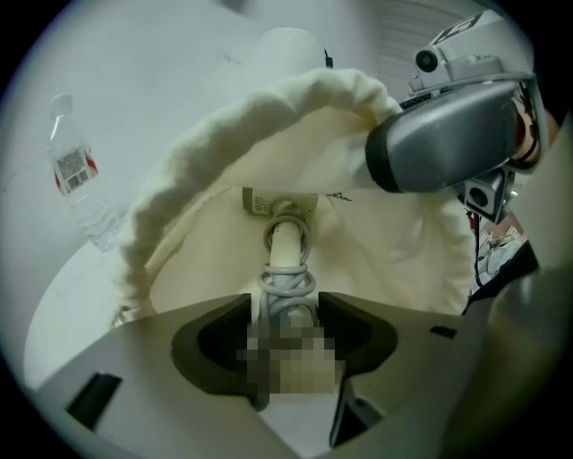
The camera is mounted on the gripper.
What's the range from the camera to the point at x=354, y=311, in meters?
around 0.057 m

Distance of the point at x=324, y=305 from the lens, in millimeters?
around 80 mm

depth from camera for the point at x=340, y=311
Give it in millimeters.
around 64 mm

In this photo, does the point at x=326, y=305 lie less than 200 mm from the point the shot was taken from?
yes

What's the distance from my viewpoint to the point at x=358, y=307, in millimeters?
around 60 mm

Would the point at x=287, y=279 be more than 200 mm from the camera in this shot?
no

